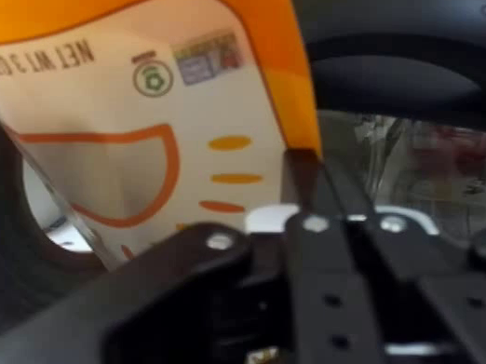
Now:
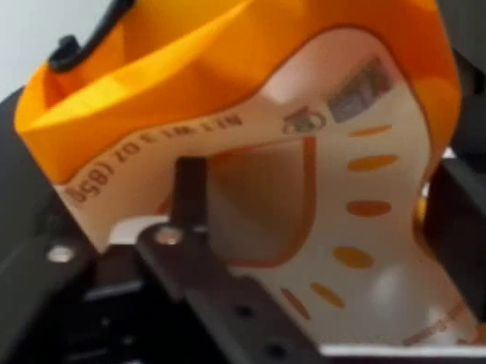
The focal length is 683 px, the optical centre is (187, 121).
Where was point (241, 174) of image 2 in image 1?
moved
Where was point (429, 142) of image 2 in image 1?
moved
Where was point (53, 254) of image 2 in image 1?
on the gripper
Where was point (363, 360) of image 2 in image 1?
on the gripper
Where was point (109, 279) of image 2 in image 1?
on the gripper
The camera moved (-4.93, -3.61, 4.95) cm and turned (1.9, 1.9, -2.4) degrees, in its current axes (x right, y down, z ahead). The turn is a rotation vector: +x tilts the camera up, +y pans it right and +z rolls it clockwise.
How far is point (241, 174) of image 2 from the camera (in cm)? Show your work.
Same point in image 1: it moved, so can't triangulate
Depth ≈ 15.1 cm
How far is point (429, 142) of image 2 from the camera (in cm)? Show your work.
Same point in image 1: it moved, so can't triangulate
Depth ≈ 14.5 cm
